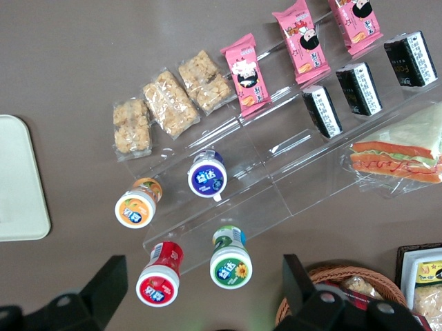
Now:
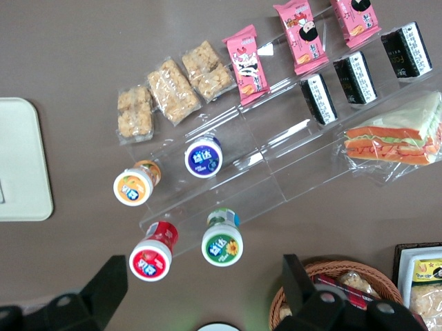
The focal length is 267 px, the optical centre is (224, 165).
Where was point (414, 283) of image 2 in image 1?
[417, 284]
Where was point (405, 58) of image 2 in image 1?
[409, 67]
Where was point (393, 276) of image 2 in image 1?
[396, 279]
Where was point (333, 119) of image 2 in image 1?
[339, 132]
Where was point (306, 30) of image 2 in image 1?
[307, 39]
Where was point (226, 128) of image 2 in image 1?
[227, 141]
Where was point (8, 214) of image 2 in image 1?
[3, 233]
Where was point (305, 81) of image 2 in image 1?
[309, 94]
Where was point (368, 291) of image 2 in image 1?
[372, 294]
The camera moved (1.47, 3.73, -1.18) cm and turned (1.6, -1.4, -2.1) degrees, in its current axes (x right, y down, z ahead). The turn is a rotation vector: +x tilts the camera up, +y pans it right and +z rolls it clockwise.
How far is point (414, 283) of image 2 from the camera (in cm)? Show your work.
Match in image 1: (417, 284)
Lens distortion: small
Without the rotation = (417, 284) rotated by (-1.6, 1.4, 2.1) degrees = (425, 303)
Parallax in y = 303 − 283 = 20 px
Pixels from centre = 303 − 165 = 138 px
Depth = (focal length × move down − pixels from centre × move ahead) ÷ parallax = (267 × 3.73 − 138 × (-1.18)) ÷ 20 = (995.91 − (-162.84)) ÷ 20 = 1158.75 ÷ 20 = 57.9 cm
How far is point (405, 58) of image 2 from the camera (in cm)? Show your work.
Match in image 1: (409, 67)
Lens distortion: small
Without the rotation = (409, 67) rotated by (-1.6, 1.4, 2.1) degrees = (420, 81)
Parallax in y = 81 − 58 = 23 px
Pixels from centre = 81 − 165 = -84 px
Depth = (focal length × move down − pixels from centre × move ahead) ÷ parallax = (267 × 3.73 − (-84) × (-1.18)) ÷ 23 = (995.91 − 99.12) ÷ 23 = 896.79 ÷ 23 = 39.0 cm
